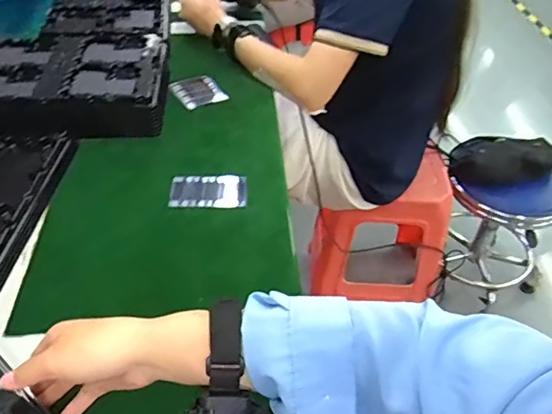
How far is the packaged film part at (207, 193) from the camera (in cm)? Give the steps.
Edge pixels: (169, 192), (247, 192)
Actual span: about 10.2 cm
Apparent span = 247 - 169 = 78 px
Focal length: about 500 px
Depth = focal length * actual span / apparent span = 500 * 10.2 / 78 = 65.4 cm
